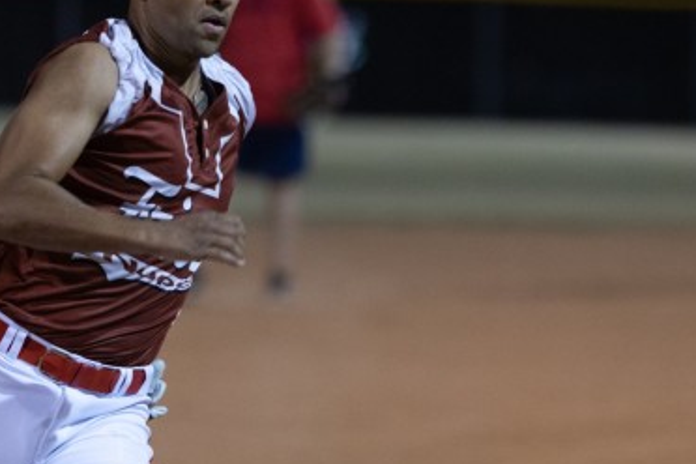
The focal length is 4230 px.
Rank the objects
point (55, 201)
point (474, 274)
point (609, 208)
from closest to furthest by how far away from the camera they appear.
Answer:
1. point (55, 201)
2. point (474, 274)
3. point (609, 208)

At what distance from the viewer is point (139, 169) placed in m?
7.71

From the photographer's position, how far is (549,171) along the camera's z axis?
43.1 metres

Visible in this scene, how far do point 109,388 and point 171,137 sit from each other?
19.4 inches

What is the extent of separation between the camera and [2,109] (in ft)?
180

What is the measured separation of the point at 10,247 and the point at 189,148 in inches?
15.0

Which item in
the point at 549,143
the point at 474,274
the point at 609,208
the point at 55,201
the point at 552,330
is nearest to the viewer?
the point at 55,201

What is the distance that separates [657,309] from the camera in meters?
23.9

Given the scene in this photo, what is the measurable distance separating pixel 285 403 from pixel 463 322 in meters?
4.83

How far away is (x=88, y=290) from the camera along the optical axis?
779 cm

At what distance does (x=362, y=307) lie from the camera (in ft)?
77.0

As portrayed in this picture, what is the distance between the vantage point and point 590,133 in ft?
183

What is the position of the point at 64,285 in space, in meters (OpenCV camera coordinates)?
(-0.52, 0.10, 7.76)

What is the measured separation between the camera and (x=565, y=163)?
45.2 meters

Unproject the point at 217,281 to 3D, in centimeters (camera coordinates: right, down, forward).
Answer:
(-78, 30, 2554)

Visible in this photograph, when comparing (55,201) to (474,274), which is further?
(474,274)

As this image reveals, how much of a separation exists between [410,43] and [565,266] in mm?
30742

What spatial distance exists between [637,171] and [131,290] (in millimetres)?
36329

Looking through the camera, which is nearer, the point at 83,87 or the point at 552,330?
the point at 83,87

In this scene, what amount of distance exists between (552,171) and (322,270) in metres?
16.2

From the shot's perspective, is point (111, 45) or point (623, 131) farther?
point (623, 131)

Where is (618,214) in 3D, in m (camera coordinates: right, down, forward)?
(2.24, -0.15, 35.07)

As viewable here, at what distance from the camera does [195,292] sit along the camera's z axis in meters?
24.0
